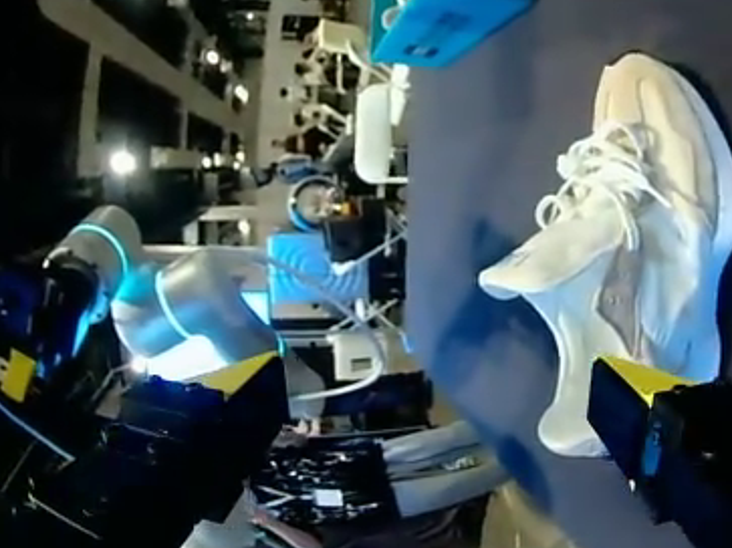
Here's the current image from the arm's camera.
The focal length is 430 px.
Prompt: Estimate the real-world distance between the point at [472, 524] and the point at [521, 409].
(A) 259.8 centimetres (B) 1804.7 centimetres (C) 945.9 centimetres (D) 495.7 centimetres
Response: A

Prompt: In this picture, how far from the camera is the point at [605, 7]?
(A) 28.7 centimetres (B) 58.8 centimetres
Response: A

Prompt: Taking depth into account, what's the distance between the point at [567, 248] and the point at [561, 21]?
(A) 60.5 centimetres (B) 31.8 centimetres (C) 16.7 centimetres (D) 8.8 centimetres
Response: B

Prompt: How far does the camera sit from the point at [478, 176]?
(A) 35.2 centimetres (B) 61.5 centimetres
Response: B

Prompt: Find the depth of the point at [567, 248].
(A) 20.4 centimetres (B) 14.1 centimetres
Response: A

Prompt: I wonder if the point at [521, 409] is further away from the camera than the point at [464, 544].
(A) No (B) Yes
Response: A

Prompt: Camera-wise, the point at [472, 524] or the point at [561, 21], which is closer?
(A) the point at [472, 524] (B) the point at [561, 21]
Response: B

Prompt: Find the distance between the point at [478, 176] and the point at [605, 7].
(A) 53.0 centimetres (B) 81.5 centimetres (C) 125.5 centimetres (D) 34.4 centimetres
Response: D

